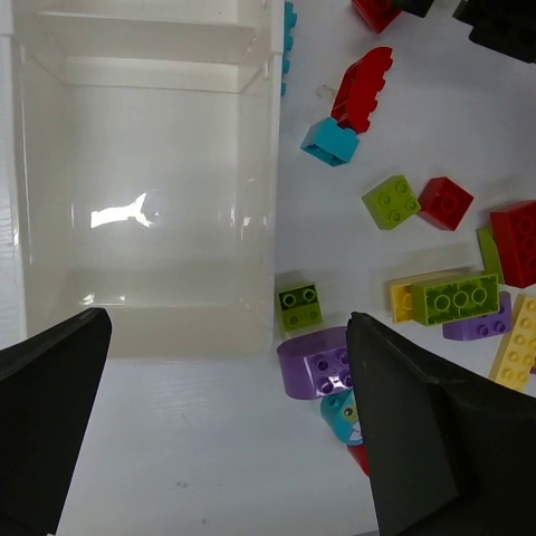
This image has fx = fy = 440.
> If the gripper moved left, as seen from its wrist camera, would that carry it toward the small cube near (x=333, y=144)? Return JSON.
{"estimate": "no"}
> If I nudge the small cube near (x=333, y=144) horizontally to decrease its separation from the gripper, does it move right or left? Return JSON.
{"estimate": "left"}
